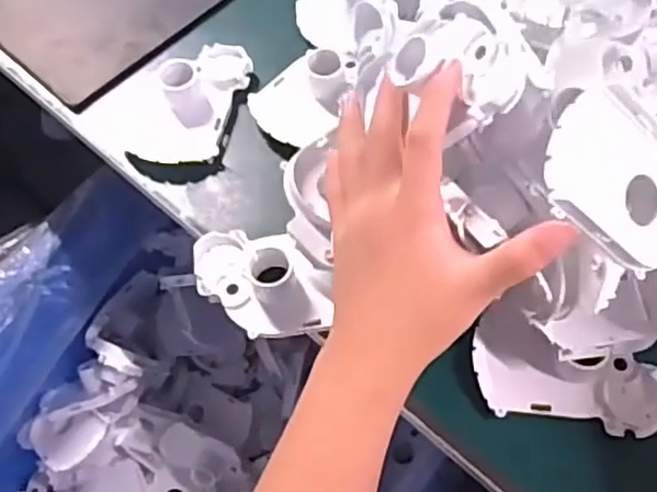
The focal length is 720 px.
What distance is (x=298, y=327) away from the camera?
427mm

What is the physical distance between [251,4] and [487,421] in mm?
361

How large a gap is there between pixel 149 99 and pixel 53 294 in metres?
0.249

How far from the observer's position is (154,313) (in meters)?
0.783

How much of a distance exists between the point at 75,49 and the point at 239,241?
0.717 ft

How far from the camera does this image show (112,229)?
0.683 m

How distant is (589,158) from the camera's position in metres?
0.308

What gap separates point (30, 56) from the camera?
536mm

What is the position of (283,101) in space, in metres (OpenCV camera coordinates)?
(-0.030, -0.101, 0.498)

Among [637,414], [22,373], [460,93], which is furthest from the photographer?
[22,373]

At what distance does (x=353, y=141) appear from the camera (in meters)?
0.383

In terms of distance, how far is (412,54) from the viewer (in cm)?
34.2

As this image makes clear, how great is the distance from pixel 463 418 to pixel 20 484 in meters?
0.587

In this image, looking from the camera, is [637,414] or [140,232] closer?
[637,414]

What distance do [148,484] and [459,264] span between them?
56.9cm

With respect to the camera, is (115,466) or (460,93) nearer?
(460,93)

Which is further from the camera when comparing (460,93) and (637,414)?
(637,414)

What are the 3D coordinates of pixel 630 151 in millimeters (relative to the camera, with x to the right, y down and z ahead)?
(139, -44, 322)

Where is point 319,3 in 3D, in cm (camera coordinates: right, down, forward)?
(-0.6, -18.0, 52.9)

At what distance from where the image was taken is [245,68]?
1.669ft

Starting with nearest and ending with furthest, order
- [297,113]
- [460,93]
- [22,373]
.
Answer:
[460,93] → [297,113] → [22,373]

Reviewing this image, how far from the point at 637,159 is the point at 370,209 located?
0.127 metres

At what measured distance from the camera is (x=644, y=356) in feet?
1.300
